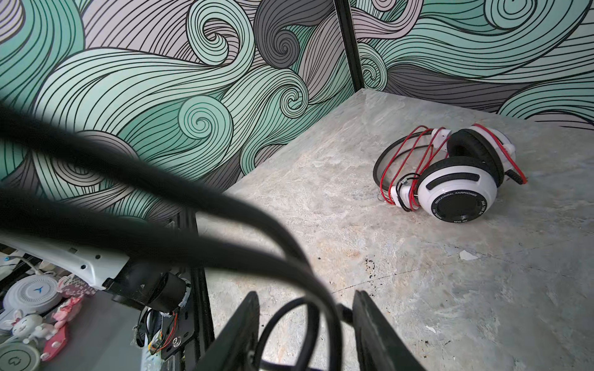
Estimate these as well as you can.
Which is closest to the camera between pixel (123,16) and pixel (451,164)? pixel (451,164)
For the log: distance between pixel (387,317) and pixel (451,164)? roughly 224 millimetres
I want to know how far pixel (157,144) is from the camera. roughly 588 millimetres
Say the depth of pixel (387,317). roughly 296 millimetres
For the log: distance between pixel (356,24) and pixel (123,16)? roughly 618 millimetres
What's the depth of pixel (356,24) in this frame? roughly 671 millimetres
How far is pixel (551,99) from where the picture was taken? roughly 390 millimetres
